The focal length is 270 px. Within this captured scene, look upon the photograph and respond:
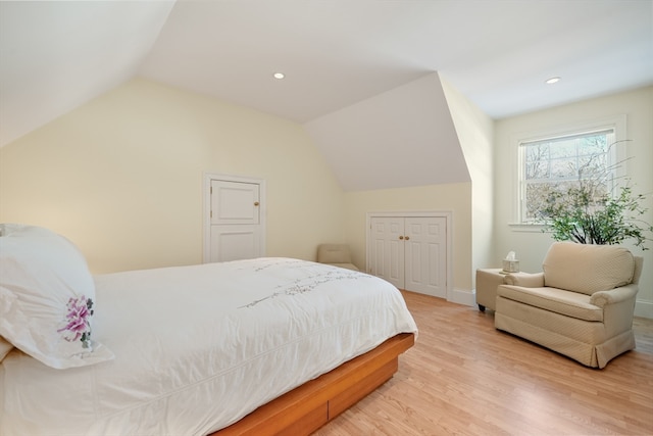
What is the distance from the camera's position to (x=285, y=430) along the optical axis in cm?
126

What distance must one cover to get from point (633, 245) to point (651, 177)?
76 centimetres

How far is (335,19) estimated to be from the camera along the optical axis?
1980 millimetres

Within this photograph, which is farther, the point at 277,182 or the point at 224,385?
the point at 277,182

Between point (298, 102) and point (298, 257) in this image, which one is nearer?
point (298, 102)

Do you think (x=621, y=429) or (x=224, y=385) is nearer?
(x=224, y=385)

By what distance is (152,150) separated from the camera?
294 cm

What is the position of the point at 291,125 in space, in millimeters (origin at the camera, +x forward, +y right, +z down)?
(4164, -548, -1445)

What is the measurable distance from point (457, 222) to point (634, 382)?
6.81 ft

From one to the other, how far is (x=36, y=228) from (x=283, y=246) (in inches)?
112

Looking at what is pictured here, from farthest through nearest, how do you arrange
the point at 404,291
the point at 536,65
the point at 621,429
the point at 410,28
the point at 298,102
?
the point at 404,291 → the point at 298,102 → the point at 536,65 → the point at 410,28 → the point at 621,429

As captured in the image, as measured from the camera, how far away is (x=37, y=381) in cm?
77

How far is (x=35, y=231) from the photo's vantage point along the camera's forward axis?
1.27m

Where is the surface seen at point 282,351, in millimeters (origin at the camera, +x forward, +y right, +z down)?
(1229, -204, 614)

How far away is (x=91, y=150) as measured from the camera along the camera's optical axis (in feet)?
8.56

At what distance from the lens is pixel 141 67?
2.67 meters

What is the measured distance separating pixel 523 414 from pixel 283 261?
6.55 ft

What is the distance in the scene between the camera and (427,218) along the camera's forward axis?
3.87 meters

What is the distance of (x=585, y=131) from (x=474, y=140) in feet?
4.13

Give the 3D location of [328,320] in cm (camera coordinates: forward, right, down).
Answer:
(144, 1, 55)

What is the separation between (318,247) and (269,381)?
130 inches

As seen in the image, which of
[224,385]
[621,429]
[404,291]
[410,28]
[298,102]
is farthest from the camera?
[404,291]

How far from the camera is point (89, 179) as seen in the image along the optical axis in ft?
8.51
